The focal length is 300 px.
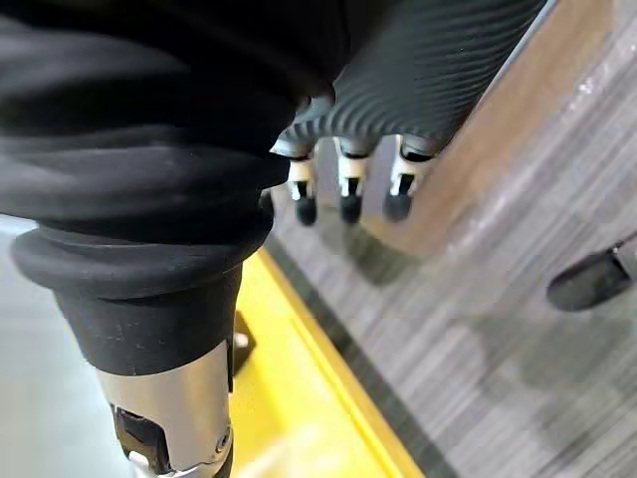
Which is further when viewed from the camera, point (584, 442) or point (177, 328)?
point (584, 442)

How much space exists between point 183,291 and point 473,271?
673 mm

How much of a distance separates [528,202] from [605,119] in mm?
174

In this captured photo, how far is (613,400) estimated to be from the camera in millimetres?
448

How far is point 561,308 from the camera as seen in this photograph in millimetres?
517

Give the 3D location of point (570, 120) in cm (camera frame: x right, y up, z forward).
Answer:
(42.5, 21.4, 48.8)

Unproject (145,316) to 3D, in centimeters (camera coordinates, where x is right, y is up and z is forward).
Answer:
(-3.5, -1.4, 6.4)

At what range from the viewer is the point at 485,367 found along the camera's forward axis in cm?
58.4

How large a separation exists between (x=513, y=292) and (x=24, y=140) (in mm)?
690

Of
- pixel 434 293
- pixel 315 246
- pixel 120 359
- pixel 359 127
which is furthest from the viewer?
pixel 315 246

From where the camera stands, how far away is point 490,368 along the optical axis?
22.70 inches

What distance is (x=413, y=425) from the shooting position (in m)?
0.656

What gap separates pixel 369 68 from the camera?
70 mm

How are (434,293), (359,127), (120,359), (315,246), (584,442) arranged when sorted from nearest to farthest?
1. (120,359)
2. (359,127)
3. (584,442)
4. (434,293)
5. (315,246)

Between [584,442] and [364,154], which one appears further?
[584,442]

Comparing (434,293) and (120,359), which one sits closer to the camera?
(120,359)

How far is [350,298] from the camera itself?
2.804ft

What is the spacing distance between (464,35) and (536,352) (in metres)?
0.638

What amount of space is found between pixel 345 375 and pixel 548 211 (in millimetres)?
505

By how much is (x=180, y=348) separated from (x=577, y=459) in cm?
67.3

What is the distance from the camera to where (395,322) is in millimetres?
738

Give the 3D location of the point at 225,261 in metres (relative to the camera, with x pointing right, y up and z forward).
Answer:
(-0.018, -0.002, 0.062)

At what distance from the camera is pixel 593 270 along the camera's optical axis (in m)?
0.495
